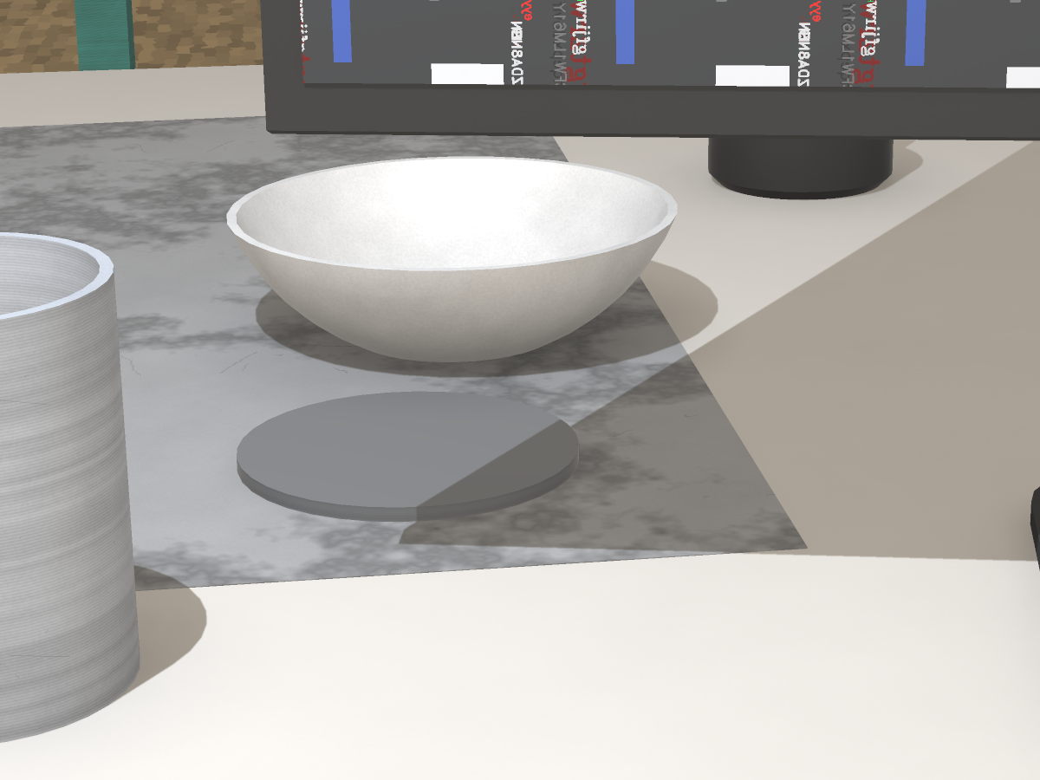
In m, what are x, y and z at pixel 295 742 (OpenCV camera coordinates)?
(-0.048, 0.075, 0.560)

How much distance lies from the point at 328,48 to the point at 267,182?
1.475 ft

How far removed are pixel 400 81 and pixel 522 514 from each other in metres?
0.15

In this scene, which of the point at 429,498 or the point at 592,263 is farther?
the point at 592,263

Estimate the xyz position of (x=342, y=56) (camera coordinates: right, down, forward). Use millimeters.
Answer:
(-39, -74, 582)

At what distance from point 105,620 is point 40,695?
22 mm

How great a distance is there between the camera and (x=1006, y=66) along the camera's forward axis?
1.860ft

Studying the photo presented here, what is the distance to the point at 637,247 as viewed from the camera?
0.79m

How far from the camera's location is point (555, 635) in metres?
0.61

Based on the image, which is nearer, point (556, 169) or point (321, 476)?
point (321, 476)

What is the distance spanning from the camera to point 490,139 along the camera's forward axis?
1091 millimetres

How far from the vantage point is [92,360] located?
556 millimetres

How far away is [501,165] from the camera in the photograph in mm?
887

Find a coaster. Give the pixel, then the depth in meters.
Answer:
(407, 456), 0.715 meters

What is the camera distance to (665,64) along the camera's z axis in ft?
1.89

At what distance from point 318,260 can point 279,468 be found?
0.09 meters

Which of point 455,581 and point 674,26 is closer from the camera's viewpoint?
point 674,26

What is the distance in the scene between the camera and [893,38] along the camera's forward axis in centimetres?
56.8
